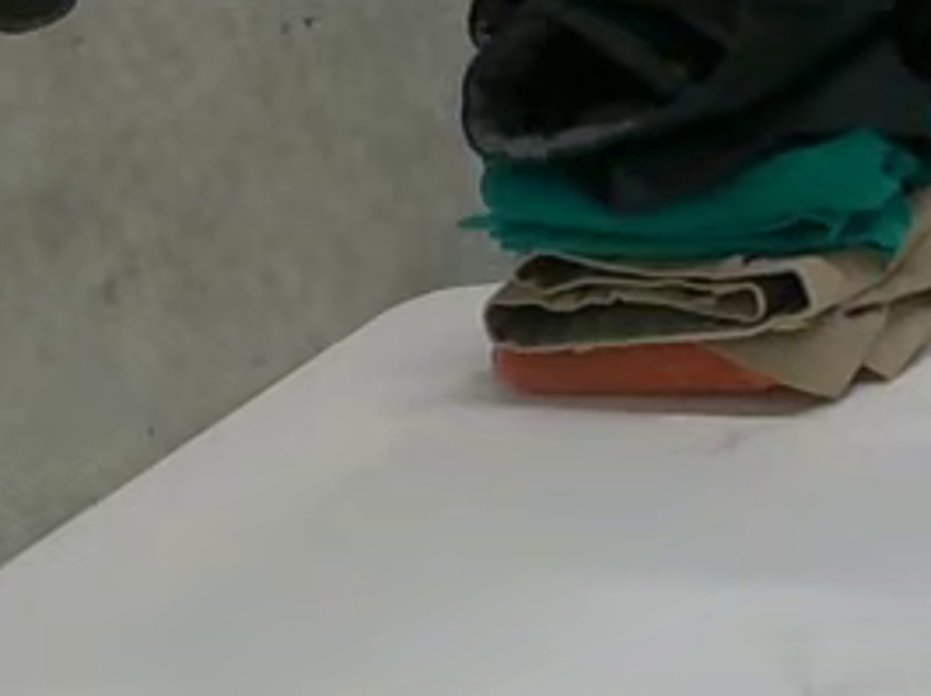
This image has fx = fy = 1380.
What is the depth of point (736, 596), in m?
0.488
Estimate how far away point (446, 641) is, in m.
0.519
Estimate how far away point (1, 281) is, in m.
0.759
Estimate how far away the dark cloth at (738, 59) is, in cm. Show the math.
Real size ≈ 19.1 cm
Edges: (462, 111), (888, 31)
Apparent size = sqrt((888 - 462)^2 + (111 - 31)^2) = 433 px
Distance from the camera = focal length * real size / apparent size = 1380 * 19.1 / 433 = 60.9 cm
